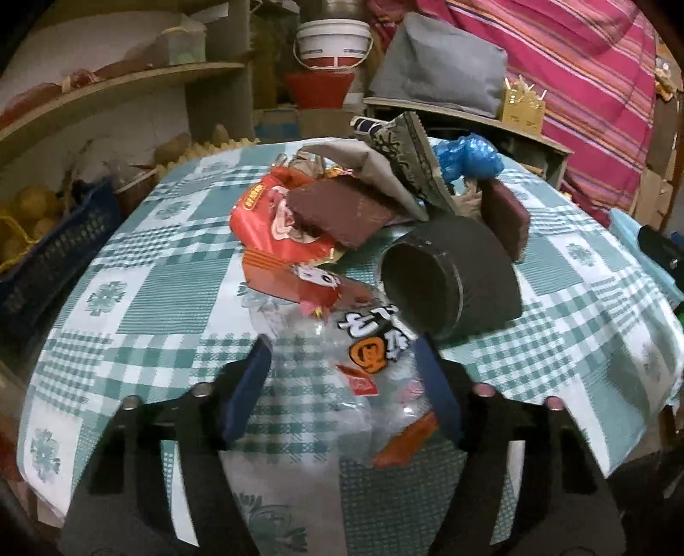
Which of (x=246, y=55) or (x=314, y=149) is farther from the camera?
(x=246, y=55)

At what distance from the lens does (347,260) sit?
0.199 metres

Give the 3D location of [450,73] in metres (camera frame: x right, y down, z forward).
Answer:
(0.370, -0.677, 0.653)

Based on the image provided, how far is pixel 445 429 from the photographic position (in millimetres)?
71

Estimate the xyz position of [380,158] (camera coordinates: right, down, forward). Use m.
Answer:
(0.028, -0.082, 0.177)

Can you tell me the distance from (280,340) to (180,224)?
0.197m

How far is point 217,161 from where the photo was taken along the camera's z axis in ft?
1.331

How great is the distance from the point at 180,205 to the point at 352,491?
34.0 centimetres

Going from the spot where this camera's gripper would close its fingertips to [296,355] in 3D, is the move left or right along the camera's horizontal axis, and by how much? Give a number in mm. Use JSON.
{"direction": "left", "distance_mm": 25}

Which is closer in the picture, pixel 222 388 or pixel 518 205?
pixel 222 388

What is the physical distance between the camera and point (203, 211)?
0.265 meters

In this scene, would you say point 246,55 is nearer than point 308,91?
Yes

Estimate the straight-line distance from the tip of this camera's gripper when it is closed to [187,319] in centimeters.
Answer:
10.5

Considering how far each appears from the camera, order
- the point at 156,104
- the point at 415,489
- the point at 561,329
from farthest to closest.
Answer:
the point at 156,104
the point at 561,329
the point at 415,489

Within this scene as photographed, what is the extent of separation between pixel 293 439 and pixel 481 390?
0.270 ft

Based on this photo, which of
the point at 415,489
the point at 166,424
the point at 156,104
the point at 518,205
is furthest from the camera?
the point at 156,104

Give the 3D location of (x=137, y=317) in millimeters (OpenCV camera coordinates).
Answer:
(-150, 33, 149)

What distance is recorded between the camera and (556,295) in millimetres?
165

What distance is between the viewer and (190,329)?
5.75 inches

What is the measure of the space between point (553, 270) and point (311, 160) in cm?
27.4

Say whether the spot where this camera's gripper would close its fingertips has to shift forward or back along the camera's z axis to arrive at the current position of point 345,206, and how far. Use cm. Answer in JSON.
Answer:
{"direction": "forward", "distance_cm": 5.9}

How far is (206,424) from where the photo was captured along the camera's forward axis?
0.058 metres

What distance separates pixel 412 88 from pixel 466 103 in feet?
0.695

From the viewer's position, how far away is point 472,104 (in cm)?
69.9

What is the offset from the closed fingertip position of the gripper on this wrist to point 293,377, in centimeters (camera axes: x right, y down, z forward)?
(-2.4, 1.9, -0.4)

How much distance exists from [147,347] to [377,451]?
5.87 inches

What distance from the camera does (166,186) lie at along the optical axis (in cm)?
34.3
